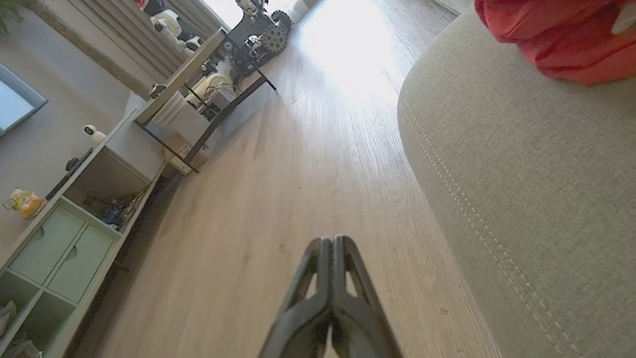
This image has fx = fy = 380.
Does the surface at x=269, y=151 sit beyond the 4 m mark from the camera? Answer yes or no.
no

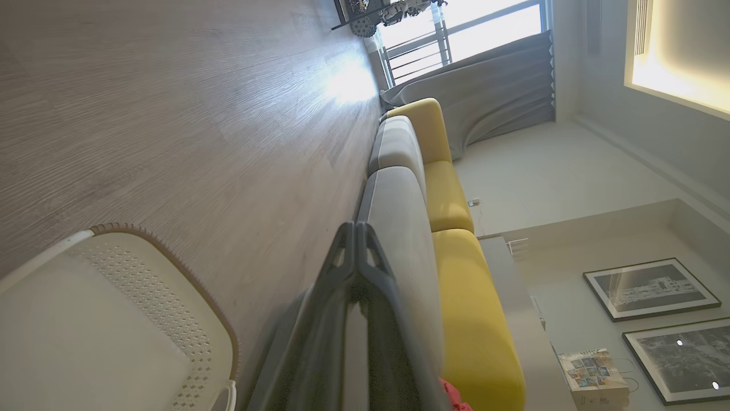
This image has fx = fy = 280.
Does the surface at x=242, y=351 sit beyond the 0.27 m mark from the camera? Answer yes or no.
yes

